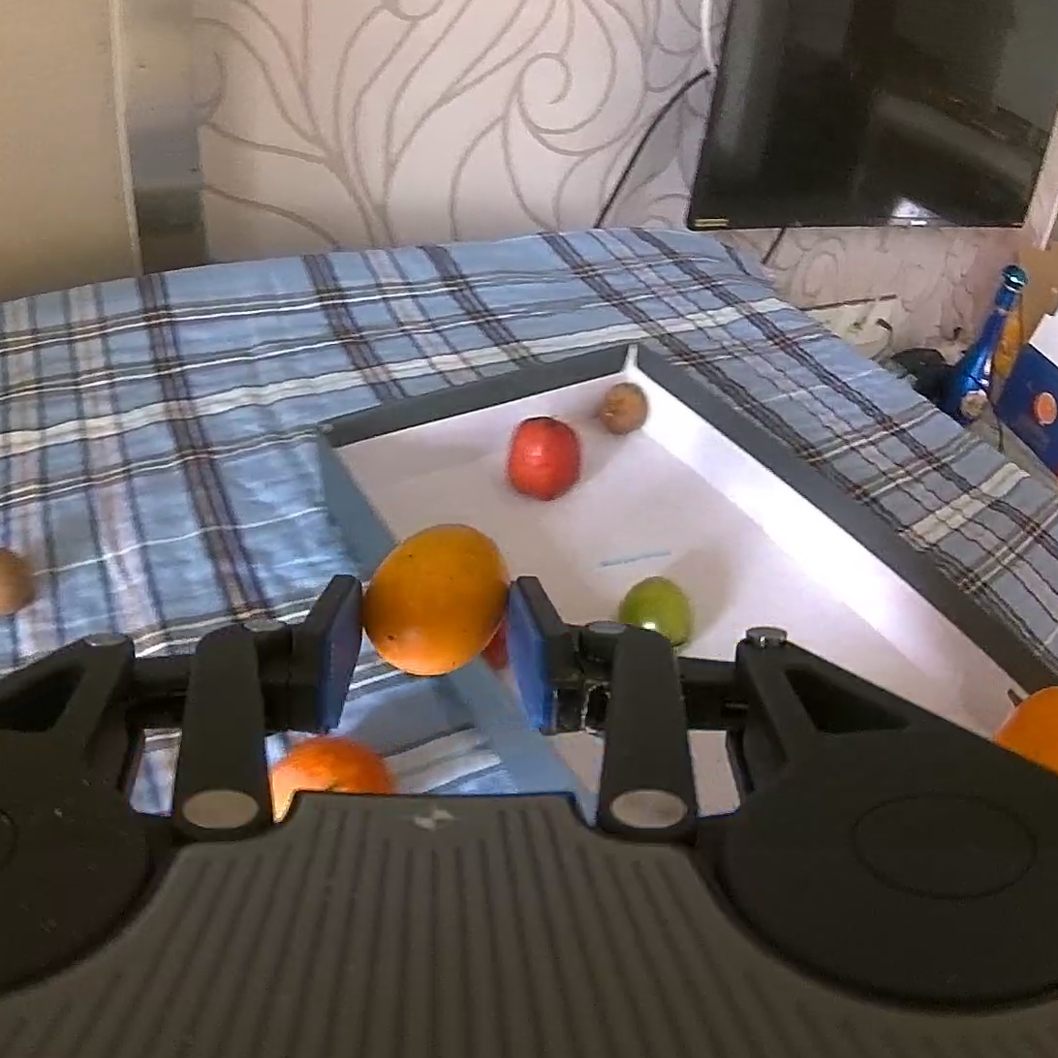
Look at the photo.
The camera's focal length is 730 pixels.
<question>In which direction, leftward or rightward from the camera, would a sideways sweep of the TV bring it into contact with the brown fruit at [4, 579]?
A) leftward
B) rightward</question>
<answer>A) leftward</answer>
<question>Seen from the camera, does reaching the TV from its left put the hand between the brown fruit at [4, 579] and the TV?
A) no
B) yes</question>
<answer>B) yes</answer>
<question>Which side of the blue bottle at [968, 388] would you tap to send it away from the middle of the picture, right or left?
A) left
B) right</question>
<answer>A) left</answer>
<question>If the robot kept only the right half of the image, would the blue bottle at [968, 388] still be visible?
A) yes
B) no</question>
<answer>A) yes</answer>
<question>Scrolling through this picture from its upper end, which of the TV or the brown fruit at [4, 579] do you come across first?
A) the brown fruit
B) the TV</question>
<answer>B) the TV</answer>
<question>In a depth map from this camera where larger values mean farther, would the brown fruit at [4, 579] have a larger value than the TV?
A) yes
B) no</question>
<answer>B) no</answer>
